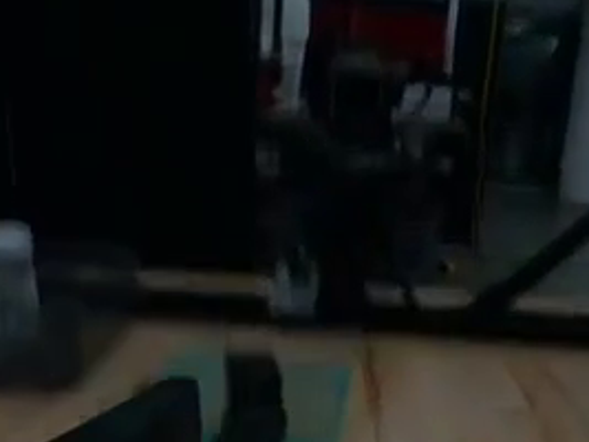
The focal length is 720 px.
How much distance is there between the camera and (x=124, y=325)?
751 millimetres

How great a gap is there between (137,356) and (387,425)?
0.840 feet

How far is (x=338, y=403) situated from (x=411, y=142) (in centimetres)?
22.9

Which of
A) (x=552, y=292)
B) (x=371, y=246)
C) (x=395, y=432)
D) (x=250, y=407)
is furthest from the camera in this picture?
(x=552, y=292)

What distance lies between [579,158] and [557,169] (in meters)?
0.155

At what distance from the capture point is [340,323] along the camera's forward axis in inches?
30.80

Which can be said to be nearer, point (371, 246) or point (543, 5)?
point (371, 246)

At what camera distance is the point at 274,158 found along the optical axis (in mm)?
596

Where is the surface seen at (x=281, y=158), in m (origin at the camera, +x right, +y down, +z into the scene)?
(-0.009, -0.050, 0.591)

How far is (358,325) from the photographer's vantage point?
30.68 inches

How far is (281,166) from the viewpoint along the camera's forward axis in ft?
1.944

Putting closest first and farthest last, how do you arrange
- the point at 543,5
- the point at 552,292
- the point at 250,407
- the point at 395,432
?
the point at 250,407, the point at 395,432, the point at 552,292, the point at 543,5

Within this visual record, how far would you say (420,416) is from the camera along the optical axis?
56.6 cm

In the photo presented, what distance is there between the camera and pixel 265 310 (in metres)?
0.797

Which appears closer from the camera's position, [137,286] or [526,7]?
[137,286]

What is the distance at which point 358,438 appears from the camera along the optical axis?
0.529 meters

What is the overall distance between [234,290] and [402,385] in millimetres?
301

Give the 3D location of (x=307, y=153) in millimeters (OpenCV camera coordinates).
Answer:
(12, -53, 583)

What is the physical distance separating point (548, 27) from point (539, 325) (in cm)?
417.6

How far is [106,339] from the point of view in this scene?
69.0cm

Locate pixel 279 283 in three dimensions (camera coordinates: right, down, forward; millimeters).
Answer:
(-17, 78, 886)

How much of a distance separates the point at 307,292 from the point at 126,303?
20.1 centimetres
